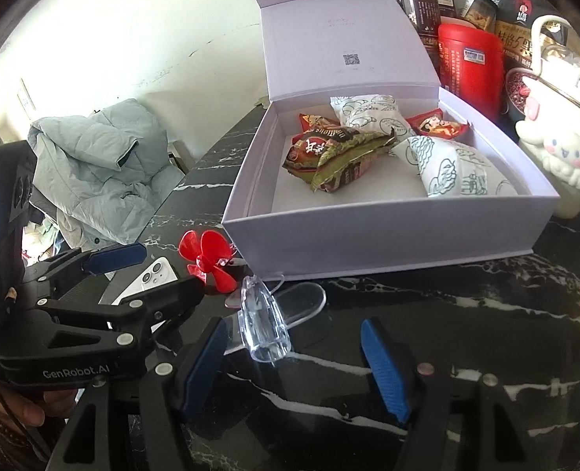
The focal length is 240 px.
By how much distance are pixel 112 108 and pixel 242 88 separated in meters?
0.507

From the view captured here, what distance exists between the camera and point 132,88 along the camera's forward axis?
0.620 meters

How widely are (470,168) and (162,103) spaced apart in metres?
0.875

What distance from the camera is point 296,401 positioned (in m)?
0.109

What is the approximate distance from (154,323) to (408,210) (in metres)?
0.138

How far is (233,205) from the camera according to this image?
142 millimetres

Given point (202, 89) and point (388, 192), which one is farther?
point (202, 89)

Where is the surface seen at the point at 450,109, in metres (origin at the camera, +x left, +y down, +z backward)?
(-0.191, -0.158, -0.215)

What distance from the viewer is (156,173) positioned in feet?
2.472

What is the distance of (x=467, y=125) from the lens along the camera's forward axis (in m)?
0.180

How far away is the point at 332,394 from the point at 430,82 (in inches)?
13.48

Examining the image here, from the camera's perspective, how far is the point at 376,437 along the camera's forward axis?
85 millimetres

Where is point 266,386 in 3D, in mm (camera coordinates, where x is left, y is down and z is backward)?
(14, 87, -119)

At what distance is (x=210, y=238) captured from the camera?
6.07 inches

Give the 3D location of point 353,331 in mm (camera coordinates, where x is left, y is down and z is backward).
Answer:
(-37, 55, -129)

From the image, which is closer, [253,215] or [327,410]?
[327,410]

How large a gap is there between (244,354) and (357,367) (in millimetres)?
70

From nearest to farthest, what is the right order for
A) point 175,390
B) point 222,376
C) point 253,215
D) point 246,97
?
point 175,390 < point 222,376 < point 253,215 < point 246,97

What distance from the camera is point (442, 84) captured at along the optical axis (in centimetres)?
25.1

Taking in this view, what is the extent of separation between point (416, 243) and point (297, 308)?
0.275ft

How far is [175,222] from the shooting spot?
9.89 inches

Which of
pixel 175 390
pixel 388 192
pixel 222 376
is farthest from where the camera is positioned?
pixel 388 192

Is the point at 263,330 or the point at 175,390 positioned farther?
the point at 263,330
